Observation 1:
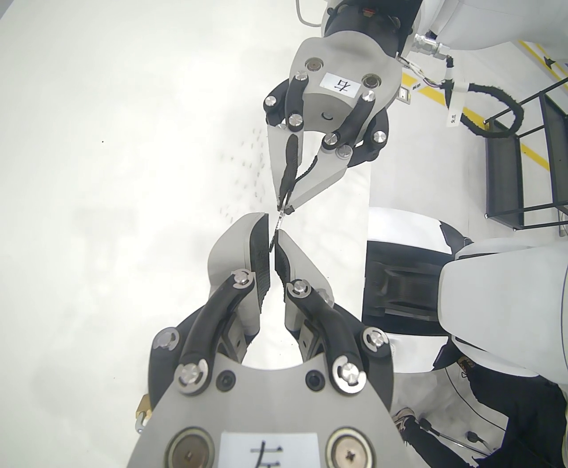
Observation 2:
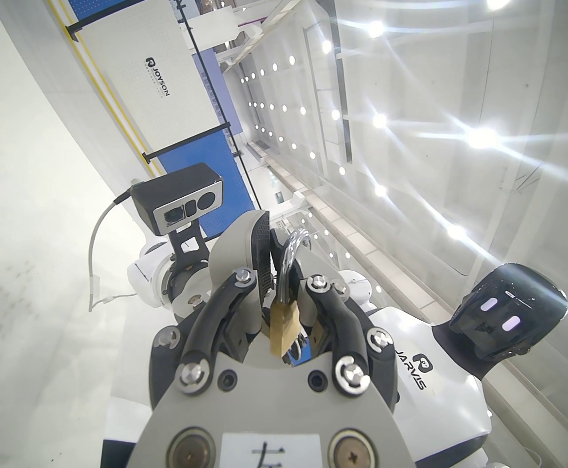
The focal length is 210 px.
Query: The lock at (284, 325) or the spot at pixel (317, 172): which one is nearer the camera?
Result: lock at (284, 325)
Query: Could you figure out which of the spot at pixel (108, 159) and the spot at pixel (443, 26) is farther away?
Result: spot at pixel (443, 26)
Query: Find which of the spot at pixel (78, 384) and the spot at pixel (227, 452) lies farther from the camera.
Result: spot at pixel (78, 384)
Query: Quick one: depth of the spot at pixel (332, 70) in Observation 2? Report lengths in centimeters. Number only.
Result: 406.1
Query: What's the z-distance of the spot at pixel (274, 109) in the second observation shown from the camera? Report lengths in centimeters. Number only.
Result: 654.2
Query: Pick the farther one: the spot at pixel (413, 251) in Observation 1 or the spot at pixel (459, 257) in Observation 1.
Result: spot at pixel (413, 251) in Observation 1
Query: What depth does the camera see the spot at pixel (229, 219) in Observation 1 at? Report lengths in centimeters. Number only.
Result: 28.1
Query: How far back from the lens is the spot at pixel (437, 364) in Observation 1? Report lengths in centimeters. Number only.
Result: 78.2
